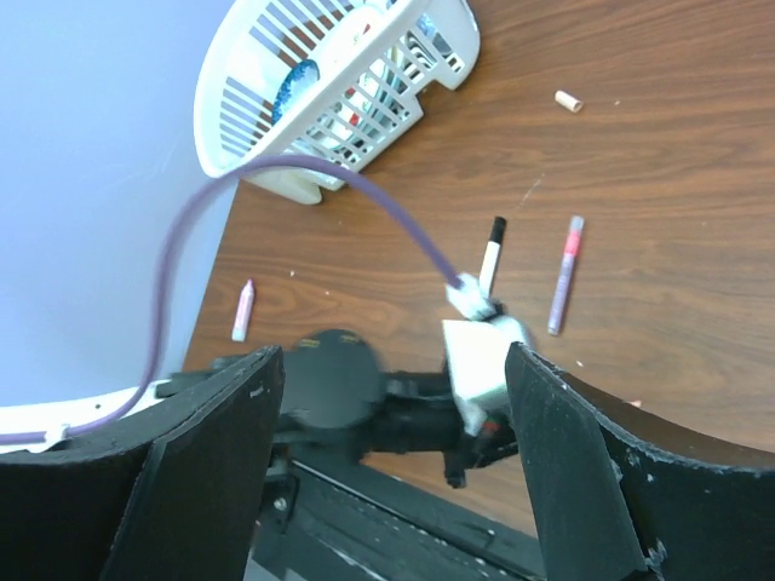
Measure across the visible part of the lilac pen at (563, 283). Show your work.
True size ≈ 12.0 cm
Opposite edges: (552, 334), (578, 216)
Size in the image = √((578 - 552)² + (334 - 216)²) = 121 px
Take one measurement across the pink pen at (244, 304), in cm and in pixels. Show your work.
True size ≈ 9.7 cm
Opposite edges: (237, 340), (250, 280)
Size in the image = √((250 - 237)² + (340 - 280)²) = 61 px
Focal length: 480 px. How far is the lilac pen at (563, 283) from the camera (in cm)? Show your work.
Distance from the camera = focal length × true size / size in the image = 480 × 12.0 / 121 = 47.6 cm
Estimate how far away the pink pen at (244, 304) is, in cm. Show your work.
Distance from the camera = focal length × true size / size in the image = 480 × 9.7 / 61 = 76.3 cm
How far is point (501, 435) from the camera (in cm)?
35.1
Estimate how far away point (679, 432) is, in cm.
8.1
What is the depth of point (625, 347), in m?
0.42
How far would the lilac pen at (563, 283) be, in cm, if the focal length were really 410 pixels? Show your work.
Distance from the camera = focal length × true size / size in the image = 410 × 12.0 / 121 = 40.7 cm
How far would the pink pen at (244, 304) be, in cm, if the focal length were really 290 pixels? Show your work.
Distance from the camera = focal length × true size / size in the image = 290 × 9.7 / 61 = 46.1 cm
